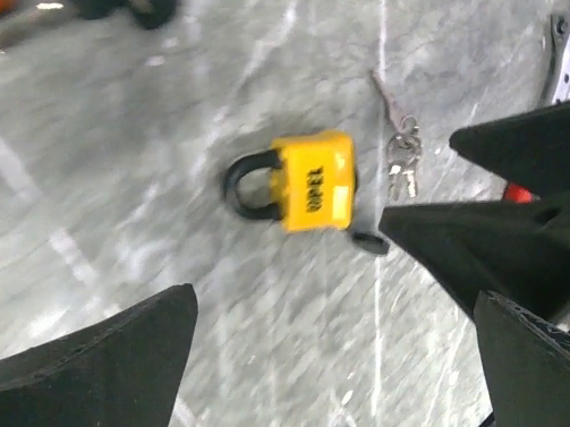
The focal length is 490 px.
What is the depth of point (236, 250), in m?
0.25
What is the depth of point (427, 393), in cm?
37.3
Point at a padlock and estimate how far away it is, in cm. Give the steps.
Pixel: (307, 161)
Opposite edges: (301, 230), (326, 132)
Span in the image = √((326 - 301)² + (230 - 132)²) = 101 px
Real span ≈ 4.9 cm
Depth = focal length · real span / span in the image = 490 · 4.9 / 101 = 23.8 cm
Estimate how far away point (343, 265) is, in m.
0.29
